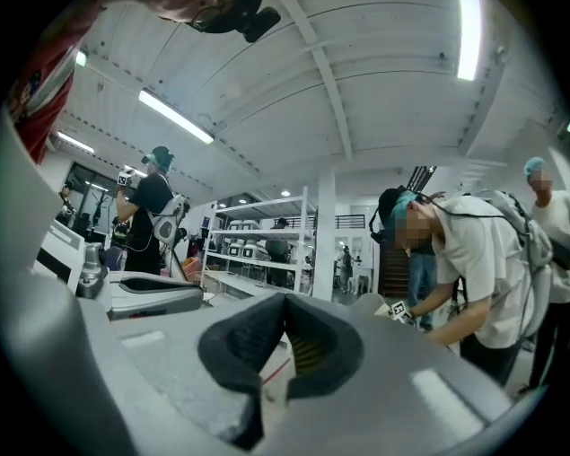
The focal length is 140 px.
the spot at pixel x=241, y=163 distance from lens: 244.7 centimetres
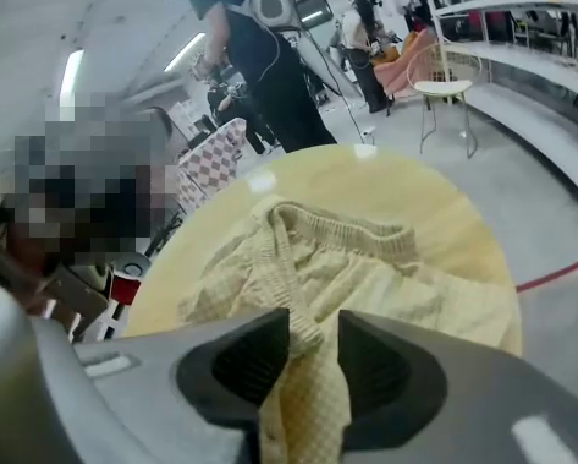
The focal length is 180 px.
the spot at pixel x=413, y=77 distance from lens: 130.1 centimetres
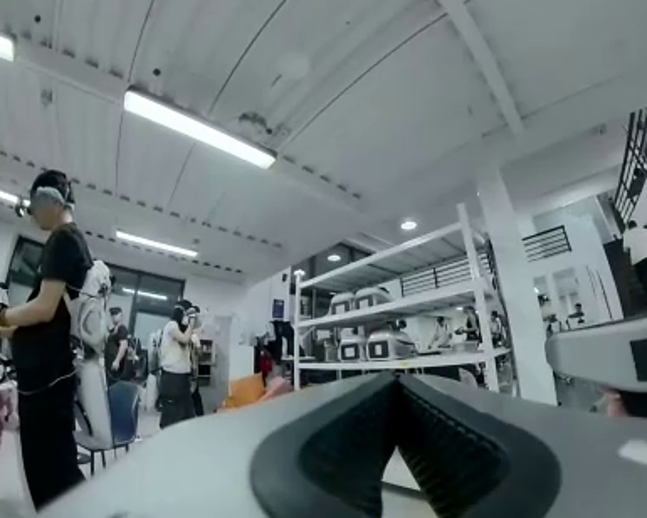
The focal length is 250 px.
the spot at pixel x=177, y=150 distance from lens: 236.3 centimetres
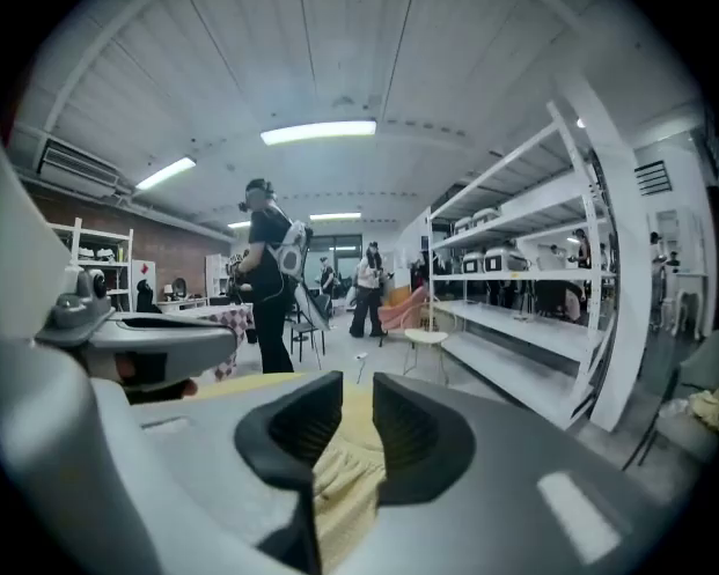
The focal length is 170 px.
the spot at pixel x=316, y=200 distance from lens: 373.4 centimetres
